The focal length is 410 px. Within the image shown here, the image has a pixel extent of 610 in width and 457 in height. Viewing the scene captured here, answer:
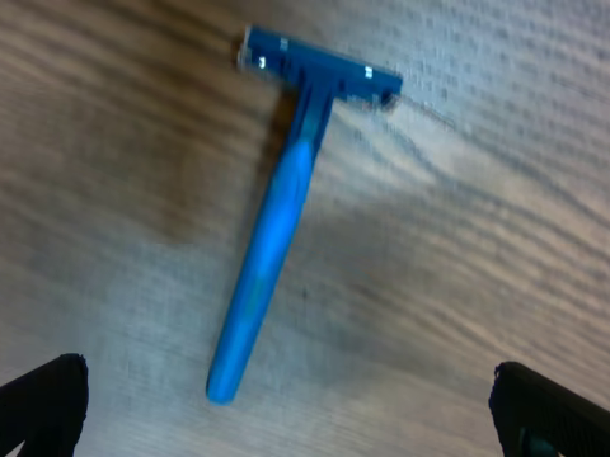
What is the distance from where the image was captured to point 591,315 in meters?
0.147

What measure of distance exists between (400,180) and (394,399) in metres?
0.082

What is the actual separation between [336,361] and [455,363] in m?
0.043

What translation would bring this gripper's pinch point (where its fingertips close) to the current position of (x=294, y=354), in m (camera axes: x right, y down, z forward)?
(0.000, 0.010, 0.049)

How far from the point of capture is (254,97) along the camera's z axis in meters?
0.117

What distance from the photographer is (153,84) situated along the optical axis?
11.4 centimetres

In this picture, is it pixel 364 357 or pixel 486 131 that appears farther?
pixel 364 357

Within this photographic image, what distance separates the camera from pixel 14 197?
12.1cm

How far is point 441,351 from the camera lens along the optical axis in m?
0.147

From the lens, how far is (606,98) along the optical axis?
12.3cm

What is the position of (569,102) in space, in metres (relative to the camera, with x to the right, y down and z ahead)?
(0.078, -0.037, 0.123)

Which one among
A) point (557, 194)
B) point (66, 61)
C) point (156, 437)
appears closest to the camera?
point (66, 61)

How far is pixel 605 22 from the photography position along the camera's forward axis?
0.117 m

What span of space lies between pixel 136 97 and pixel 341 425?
0.439ft

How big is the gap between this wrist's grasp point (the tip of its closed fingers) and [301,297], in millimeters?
44

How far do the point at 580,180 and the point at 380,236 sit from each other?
64mm

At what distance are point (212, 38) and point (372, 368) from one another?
4.69 inches

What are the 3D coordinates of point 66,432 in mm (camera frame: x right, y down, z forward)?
(-50, 43, 85)

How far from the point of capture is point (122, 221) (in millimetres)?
126

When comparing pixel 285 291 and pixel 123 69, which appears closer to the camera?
pixel 123 69

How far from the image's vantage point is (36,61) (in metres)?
0.110

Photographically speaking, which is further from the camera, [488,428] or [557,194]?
[488,428]

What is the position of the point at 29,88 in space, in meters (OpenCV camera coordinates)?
(-0.077, -0.039, 0.112)

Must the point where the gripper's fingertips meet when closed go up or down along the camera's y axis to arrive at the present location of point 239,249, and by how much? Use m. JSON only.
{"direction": "up", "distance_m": 0.027}

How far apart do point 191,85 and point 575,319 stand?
0.490 feet

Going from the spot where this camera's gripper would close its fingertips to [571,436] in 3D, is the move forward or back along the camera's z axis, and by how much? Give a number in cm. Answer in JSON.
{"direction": "back", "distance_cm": 2.5}

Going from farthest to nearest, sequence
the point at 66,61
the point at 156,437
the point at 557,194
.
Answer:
the point at 156,437 > the point at 557,194 > the point at 66,61
